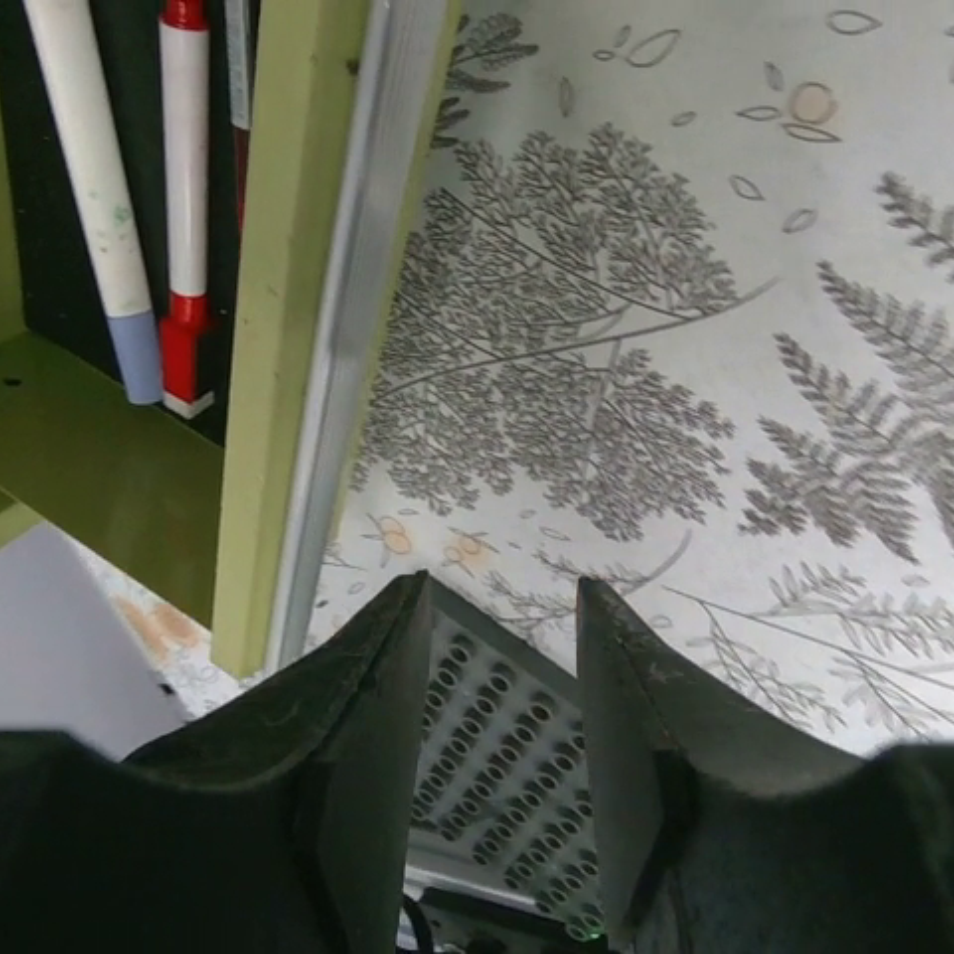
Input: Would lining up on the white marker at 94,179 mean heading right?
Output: no
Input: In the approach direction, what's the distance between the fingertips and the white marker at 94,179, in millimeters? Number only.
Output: 117
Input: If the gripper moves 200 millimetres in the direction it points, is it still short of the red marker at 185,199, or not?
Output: no
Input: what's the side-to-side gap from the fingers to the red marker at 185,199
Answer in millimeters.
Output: left 77
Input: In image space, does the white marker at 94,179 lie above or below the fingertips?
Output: above
